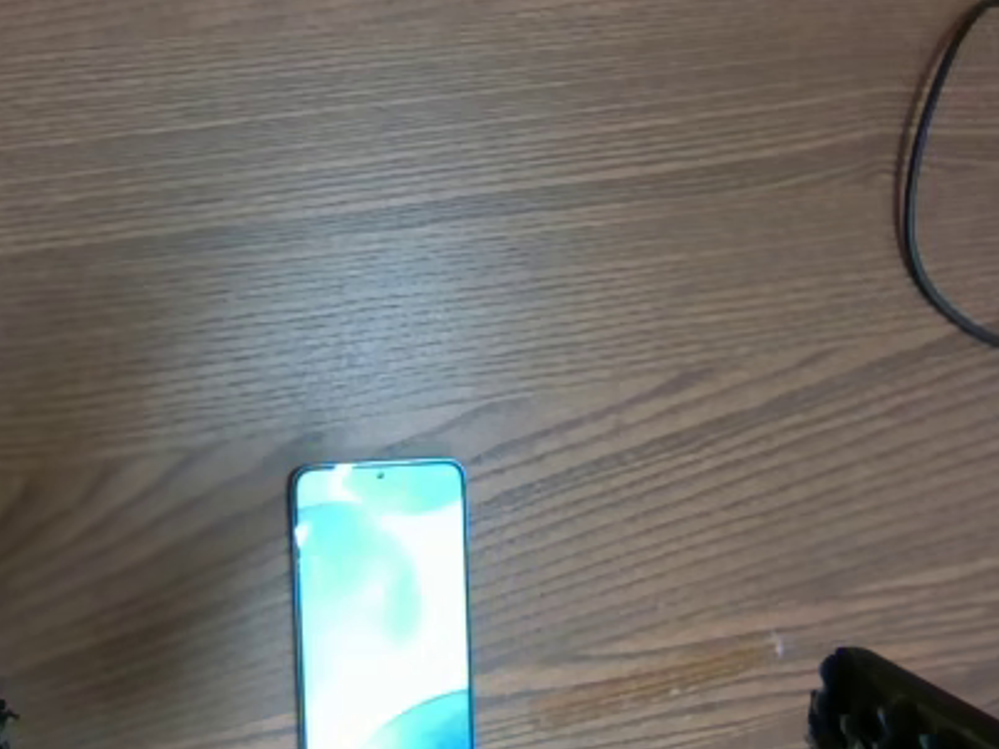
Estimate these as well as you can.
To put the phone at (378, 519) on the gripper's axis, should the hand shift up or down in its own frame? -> Down
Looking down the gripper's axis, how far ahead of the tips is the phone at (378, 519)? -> About 21.6 centimeters
